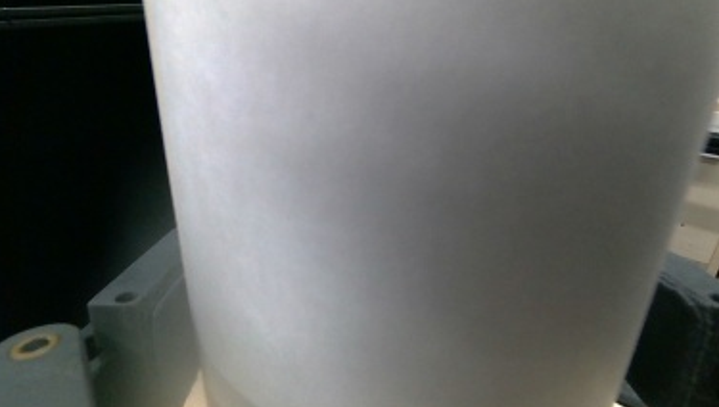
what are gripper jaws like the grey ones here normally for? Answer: They close on objects to grasp and hold them.
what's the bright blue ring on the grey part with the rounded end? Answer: it's brassy yellow, not blue
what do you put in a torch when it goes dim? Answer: fresh batteries
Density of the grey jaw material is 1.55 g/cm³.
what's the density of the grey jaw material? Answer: The jaw material's density is 1.55 g/cm³.
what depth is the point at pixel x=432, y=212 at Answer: Around 4.5 cm.
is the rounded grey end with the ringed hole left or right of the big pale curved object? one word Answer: left
